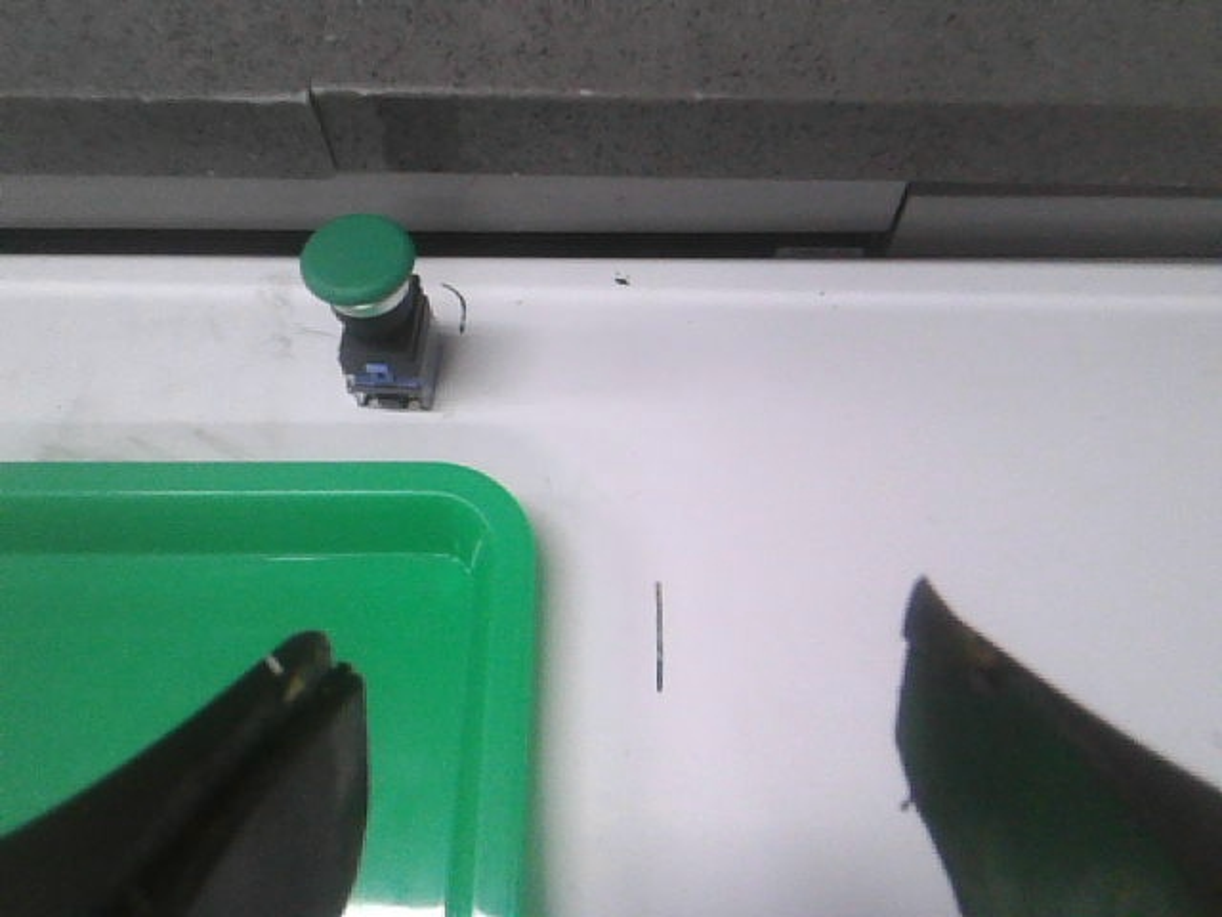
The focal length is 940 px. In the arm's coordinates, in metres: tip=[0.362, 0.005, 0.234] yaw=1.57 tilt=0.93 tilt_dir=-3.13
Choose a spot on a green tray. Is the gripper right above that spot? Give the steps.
Green tray: pixel (149, 577)
Spot straight below the gripper: (644, 907)
Error right in the picture: about -0.170 m
Error up in the picture: about 0.105 m
Picture right, in the arm's axes = (cos(yaw), sin(yaw)) = (cos(1.57), sin(1.57)) = (0.001, 1.000)
Picture up, in the arm's axes = (-sin(yaw), cos(yaw)) = (-1.000, 0.001)
Move = error right * picture right + error up * picture up = -0.170 * (0.001, 1.000) + 0.105 * (-1.000, 0.001) = (-0.105, -0.170) m
Target = tip + move = (0.362, 0.005) + (-0.105, -0.170) = (0.257, -0.165) m
Distance to move = sqrt((-0.105)^2 + (-0.170)^2) = 0.200 m
Lined up (within 0.02 m)? 0.200 >= 0.02, so no
